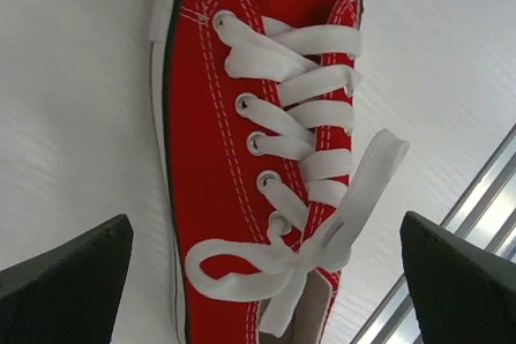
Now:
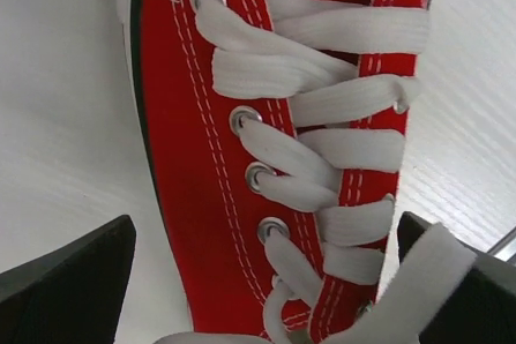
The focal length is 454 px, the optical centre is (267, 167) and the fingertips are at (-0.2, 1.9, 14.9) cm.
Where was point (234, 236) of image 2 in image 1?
[238, 190]
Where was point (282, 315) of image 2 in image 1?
[281, 238]
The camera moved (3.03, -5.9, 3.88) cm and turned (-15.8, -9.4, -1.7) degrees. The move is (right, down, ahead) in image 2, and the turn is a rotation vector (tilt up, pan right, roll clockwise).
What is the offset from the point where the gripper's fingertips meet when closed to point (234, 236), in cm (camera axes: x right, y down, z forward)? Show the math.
Same point in image 1: (238, 190)
Lens distortion: small
With the camera's turn undone = (238, 190) rotated by (15.8, 9.4, 1.7) degrees = (315, 63)
Shift in y = 63 − 236 = -173 px
Pixels from centre = 63 − 167 = -104 px
Depth = (focal length × move down − pixels from centre × move ahead) ÷ shift = (454 × (-5.9) − (-104) × 3.88) ÷ (-173) = (-2678.6 − (-403.52)) ÷ (-173) = -2275.08 ÷ (-173) = 13.2 cm
Right of the camera = (x − centre x) × depth ÷ focal length = (234 − 267) × 13.2 ÷ 454 = -1.0 cm
Down from the camera = (y − centre y) × depth ÷ focal length = (236 − 167) × 13.2 ÷ 454 = 2.0 cm
Offset = (right, down, depth) − fingertips = (-1.0, 2.0, 13.2) − (-0.2, 1.9, 14.9) = (-0.8, 0.1, -1.7) cm
Between the fingers? maybe
